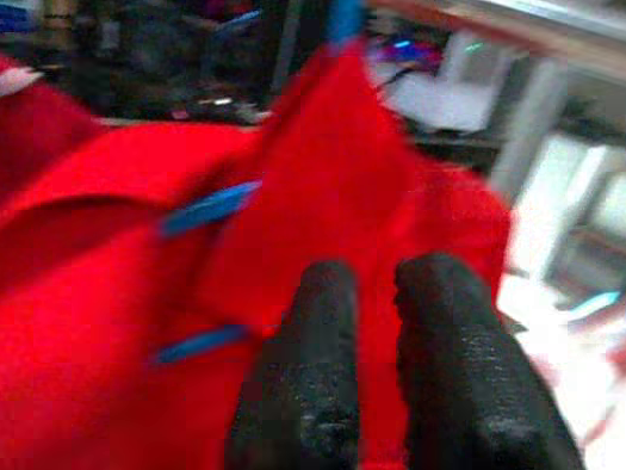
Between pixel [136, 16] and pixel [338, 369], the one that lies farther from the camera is pixel [136, 16].
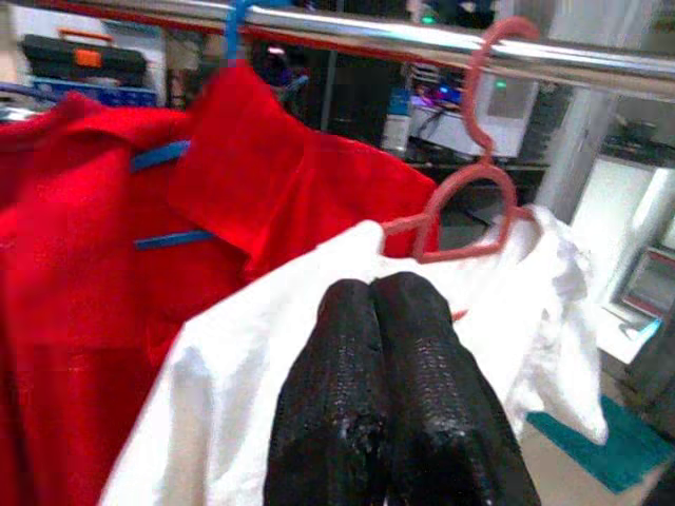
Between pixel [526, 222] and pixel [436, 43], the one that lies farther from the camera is pixel [526, 222].
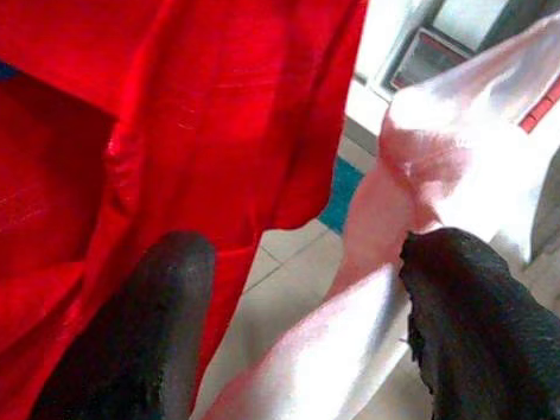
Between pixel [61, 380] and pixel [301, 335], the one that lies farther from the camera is pixel [301, 335].
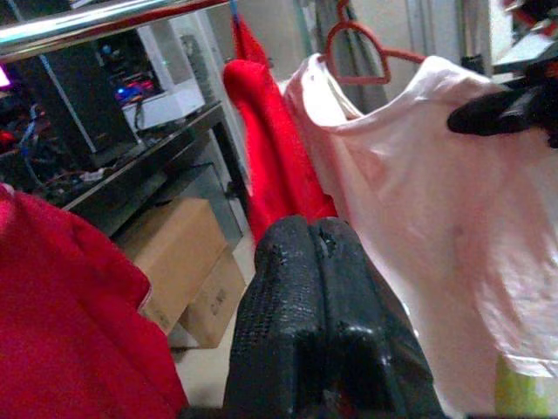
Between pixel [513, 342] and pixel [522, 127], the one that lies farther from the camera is pixel [513, 342].
